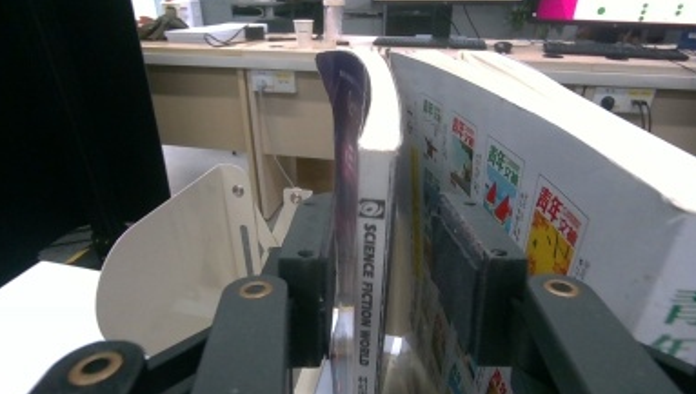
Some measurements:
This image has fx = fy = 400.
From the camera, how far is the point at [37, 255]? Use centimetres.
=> Close to 131.6 centimetres.
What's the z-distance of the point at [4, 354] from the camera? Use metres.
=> 0.353 metres or so.
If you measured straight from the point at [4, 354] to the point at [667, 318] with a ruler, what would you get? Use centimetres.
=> About 47.8 centimetres.
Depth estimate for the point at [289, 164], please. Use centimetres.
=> That's 183.6 centimetres.
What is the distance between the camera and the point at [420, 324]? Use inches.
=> About 10.4 inches from the camera.
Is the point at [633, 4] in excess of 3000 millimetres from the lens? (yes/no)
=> no
